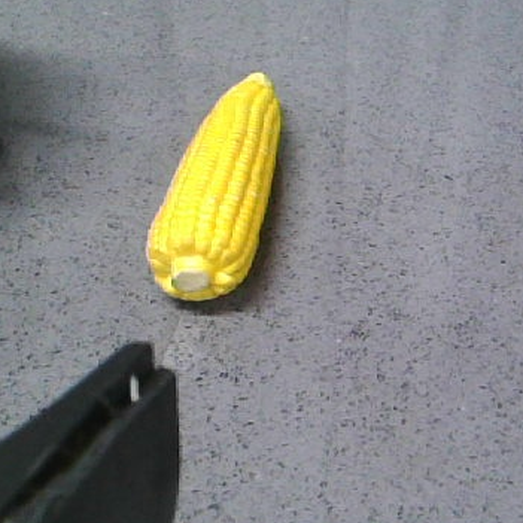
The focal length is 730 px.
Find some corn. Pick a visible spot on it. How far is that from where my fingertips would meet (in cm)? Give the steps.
Where the fingertips would meet: pixel (383, 389), depth ≈ 11.7 cm
Corn: pixel (206, 228), depth ≈ 32.8 cm
Forward = object depth − fingertip depth = 32.8 − 11.7 = 21.1 cm
Right of the fingertips ≈ -7.4 cm
Down from the fingertips ≈ -1.4 cm
Straight-line distance = √(forward² + right² + down²) = √(21.1² + (-7.4)² + (-1.4)²) = 22.4 cm
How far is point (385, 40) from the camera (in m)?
0.58
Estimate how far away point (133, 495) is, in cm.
9.8
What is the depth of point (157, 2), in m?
0.60
